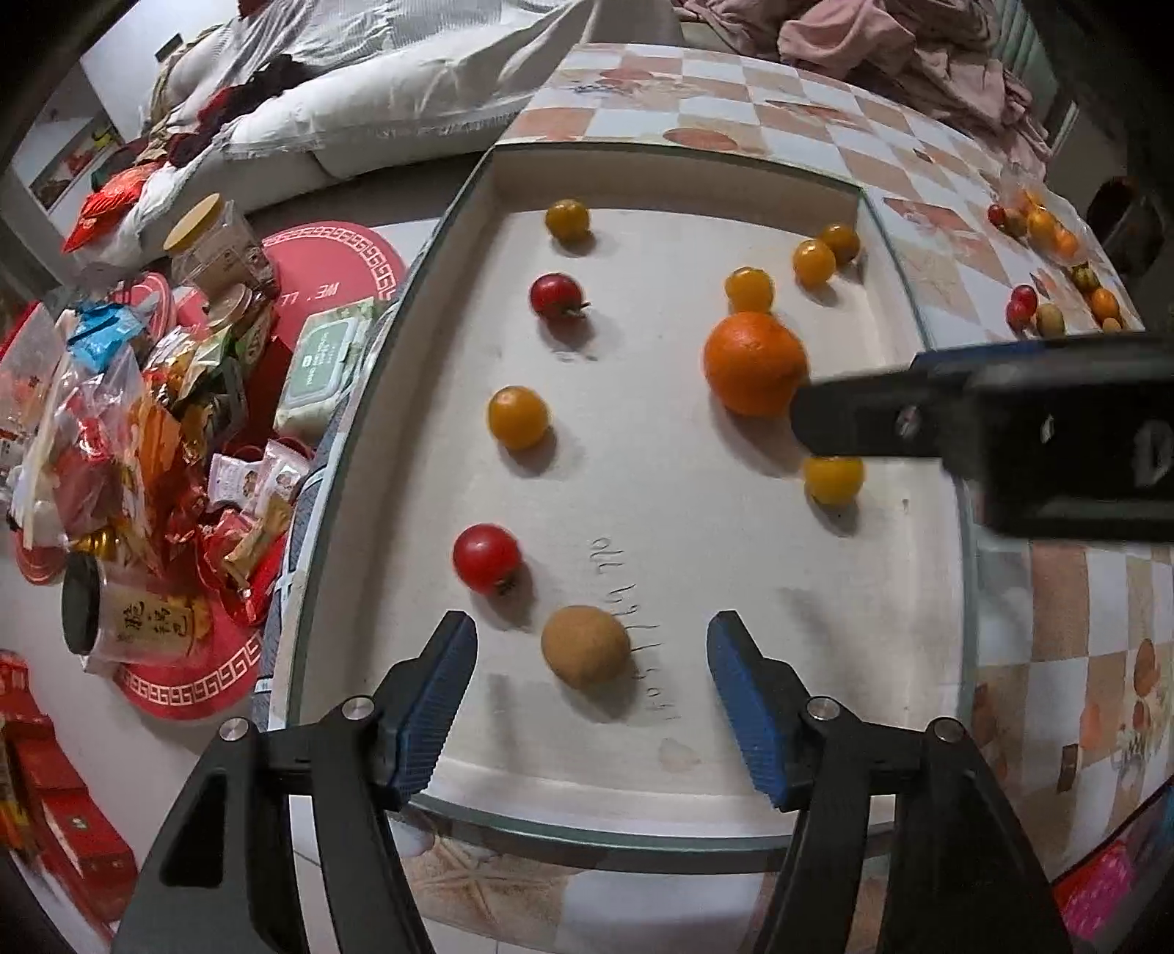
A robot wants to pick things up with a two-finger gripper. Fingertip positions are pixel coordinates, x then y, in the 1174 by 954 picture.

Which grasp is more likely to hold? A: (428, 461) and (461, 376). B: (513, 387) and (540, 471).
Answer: B

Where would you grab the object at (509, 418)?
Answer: [[467, 451], [577, 407]]

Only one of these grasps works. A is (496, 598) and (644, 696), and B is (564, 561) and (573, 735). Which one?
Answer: B

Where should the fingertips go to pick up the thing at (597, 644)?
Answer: [[572, 721], [602, 575]]

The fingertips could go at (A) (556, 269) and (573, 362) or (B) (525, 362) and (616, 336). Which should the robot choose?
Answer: A

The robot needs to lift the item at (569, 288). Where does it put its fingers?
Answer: [[514, 324], [599, 299]]

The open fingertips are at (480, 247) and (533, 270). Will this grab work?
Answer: No

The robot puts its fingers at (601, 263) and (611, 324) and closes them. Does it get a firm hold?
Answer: No

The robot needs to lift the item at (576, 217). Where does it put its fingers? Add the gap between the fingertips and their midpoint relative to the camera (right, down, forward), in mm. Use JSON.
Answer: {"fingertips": [[532, 244], [601, 216]], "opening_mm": 40, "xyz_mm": [-12, -135, 195]}

